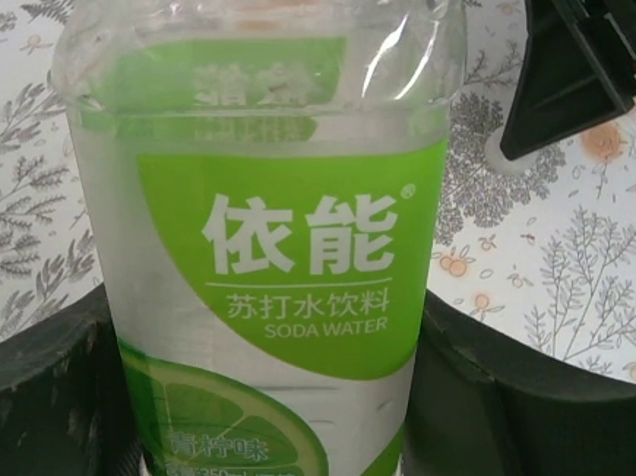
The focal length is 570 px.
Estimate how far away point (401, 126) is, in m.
0.070
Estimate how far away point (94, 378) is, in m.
0.091
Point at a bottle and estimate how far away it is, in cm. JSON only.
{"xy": [258, 67], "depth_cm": 6.7}
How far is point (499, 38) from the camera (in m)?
0.412
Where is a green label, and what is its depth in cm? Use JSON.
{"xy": [303, 250], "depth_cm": 7.6}
